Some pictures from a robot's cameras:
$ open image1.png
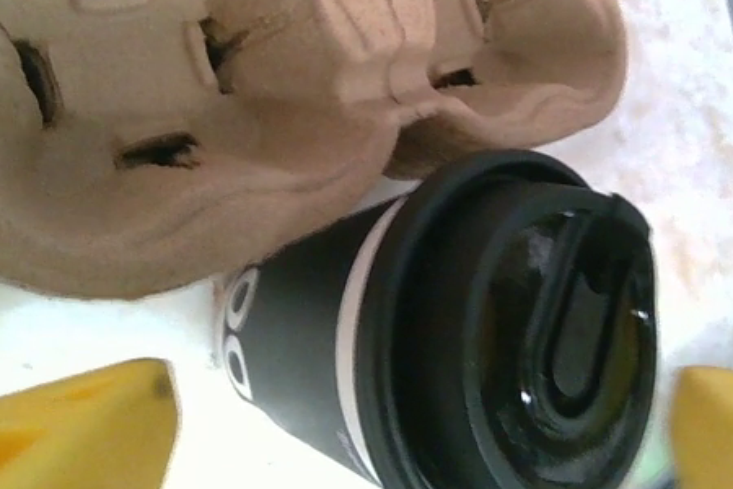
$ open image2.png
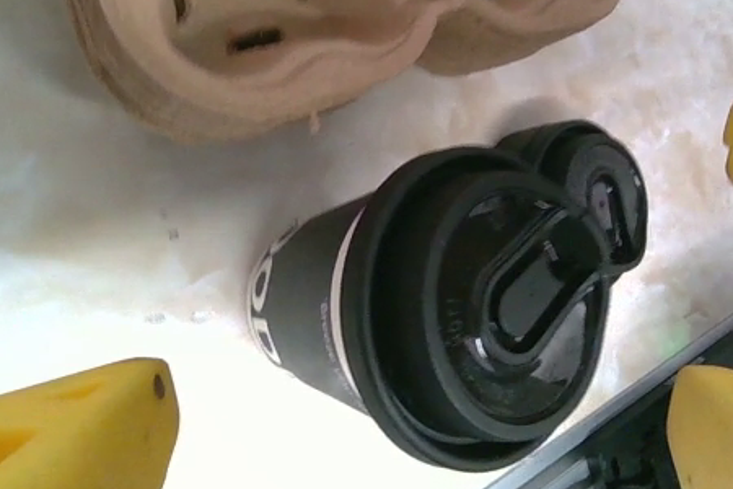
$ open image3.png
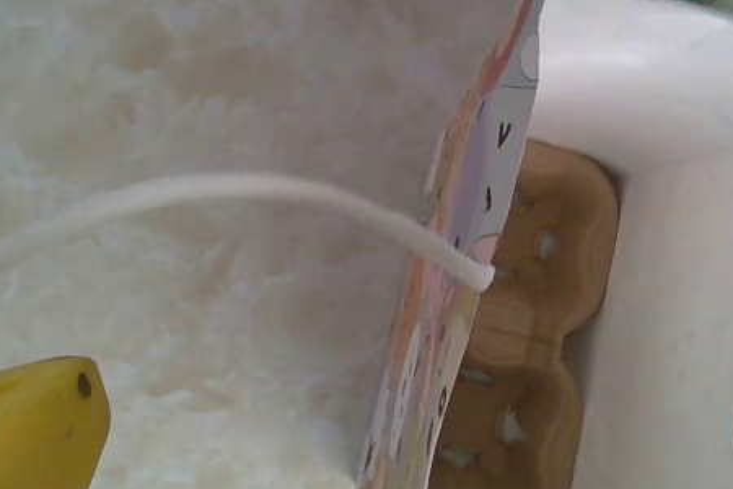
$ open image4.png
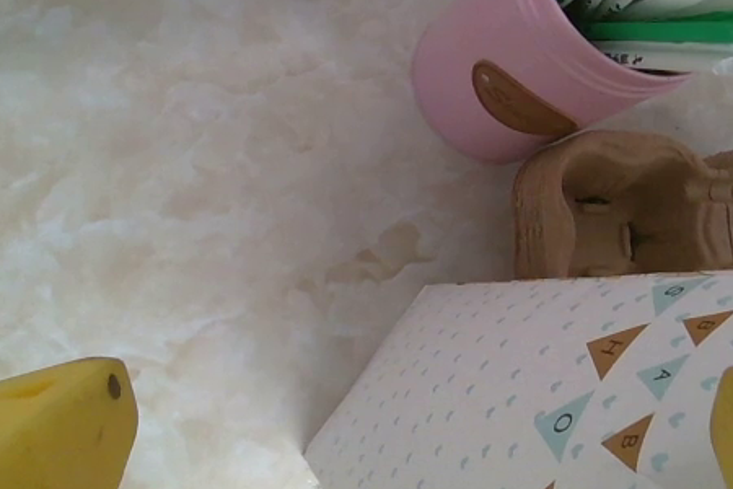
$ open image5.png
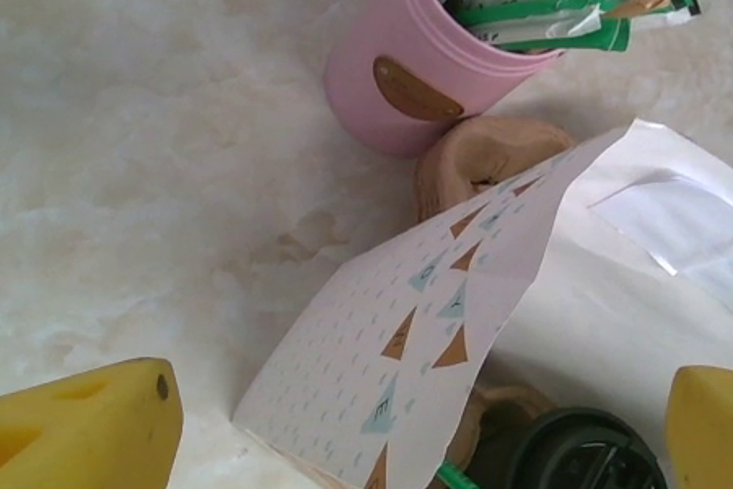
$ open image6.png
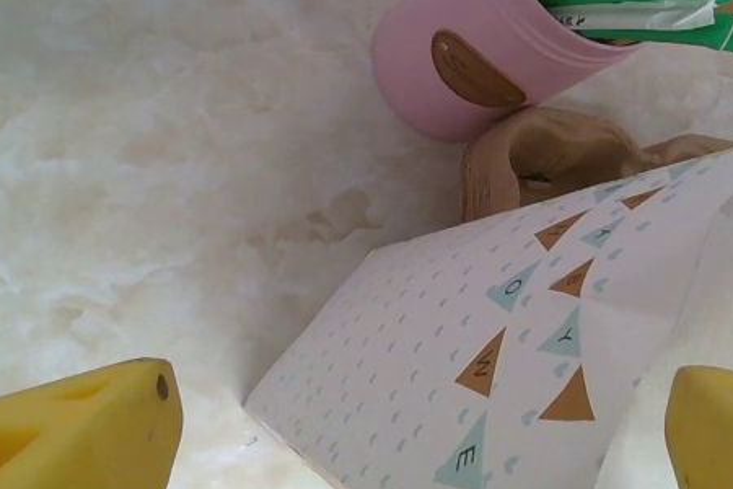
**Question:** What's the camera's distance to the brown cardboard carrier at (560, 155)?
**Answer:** 36.9cm

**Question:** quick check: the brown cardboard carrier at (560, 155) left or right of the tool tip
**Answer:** right

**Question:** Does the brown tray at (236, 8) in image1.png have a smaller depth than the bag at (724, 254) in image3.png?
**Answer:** yes

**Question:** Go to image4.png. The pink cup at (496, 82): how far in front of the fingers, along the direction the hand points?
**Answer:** 22.2cm

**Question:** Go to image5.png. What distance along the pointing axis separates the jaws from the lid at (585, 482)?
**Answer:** 12.5cm

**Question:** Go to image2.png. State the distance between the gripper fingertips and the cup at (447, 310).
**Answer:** 6.4cm

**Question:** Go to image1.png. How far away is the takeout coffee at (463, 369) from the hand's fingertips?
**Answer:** 2.5cm

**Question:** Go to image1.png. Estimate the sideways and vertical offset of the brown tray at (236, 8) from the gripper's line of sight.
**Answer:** 5.1cm left / 3.3cm up

